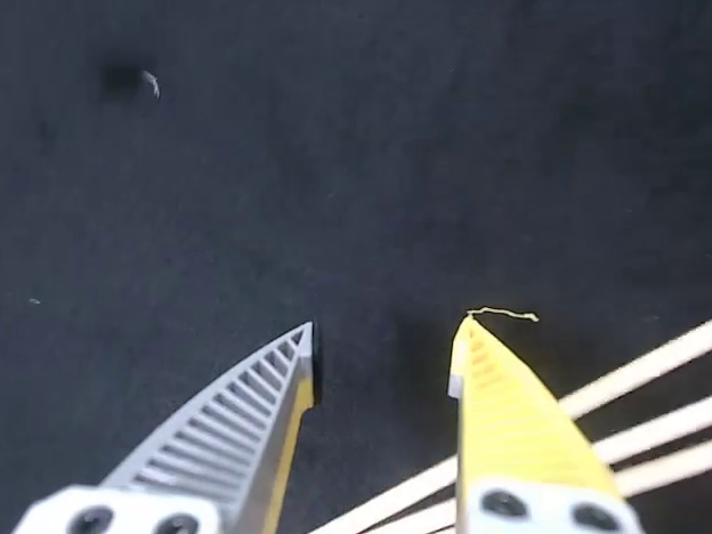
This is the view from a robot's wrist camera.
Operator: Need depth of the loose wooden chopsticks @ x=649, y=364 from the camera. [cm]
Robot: 13.5cm
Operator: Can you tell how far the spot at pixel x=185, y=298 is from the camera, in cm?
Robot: 17.0cm
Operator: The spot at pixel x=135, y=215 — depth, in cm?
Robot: 17.7cm
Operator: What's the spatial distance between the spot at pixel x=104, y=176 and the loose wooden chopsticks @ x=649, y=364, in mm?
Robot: 179mm
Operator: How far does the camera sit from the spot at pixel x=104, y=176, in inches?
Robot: 7.1in
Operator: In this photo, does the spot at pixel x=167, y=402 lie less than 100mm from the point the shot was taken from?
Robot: no
